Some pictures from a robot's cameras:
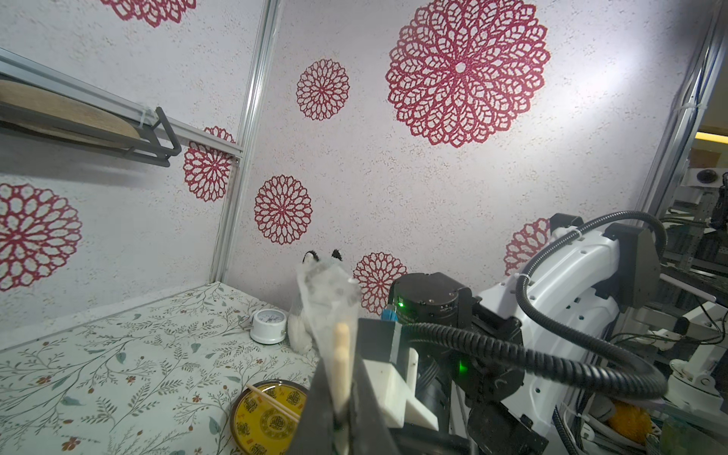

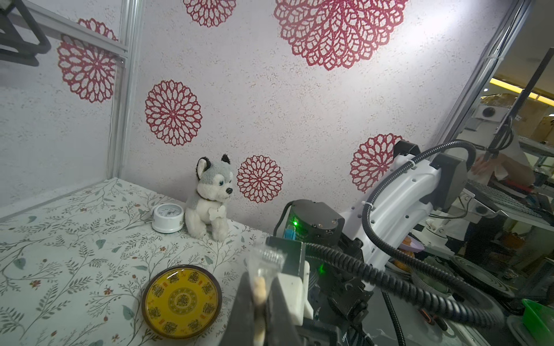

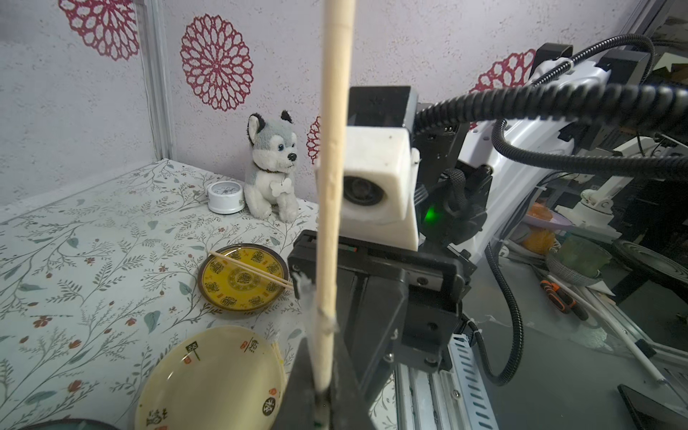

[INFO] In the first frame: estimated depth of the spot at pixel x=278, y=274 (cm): 84
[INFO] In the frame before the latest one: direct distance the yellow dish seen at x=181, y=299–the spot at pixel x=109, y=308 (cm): 12
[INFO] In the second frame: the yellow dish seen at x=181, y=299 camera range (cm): 40
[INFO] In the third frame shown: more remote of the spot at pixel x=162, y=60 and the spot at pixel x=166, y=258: spot at pixel x=162, y=60
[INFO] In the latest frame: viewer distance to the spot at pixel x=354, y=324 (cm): 12
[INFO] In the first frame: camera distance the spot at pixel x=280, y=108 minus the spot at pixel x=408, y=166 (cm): 11
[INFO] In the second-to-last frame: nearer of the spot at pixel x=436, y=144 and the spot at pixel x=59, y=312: spot at pixel x=59, y=312
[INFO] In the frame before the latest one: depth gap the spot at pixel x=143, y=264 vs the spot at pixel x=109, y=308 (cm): 10
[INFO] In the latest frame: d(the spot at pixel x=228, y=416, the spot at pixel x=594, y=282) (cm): 85
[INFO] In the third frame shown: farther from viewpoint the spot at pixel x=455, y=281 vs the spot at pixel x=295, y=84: spot at pixel x=295, y=84
